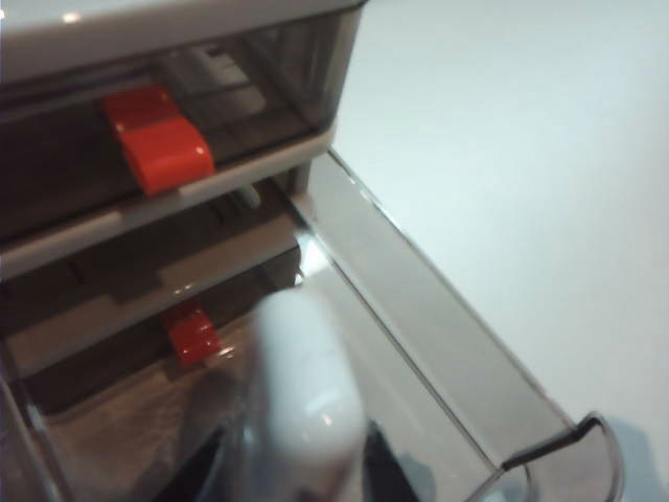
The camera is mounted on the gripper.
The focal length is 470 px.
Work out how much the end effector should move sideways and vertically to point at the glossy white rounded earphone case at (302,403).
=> Right by 0.1 inches, up by 0.6 inches.
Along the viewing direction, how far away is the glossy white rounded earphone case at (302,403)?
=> Approximately 3.3 inches.
